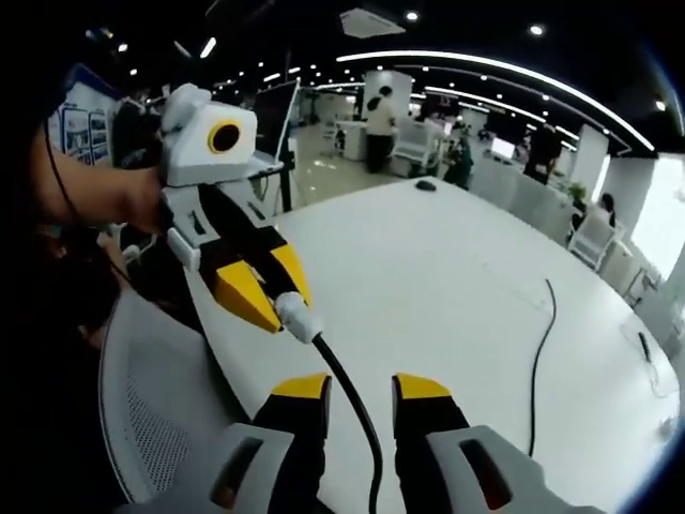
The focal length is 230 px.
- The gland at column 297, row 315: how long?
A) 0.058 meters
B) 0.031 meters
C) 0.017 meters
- B
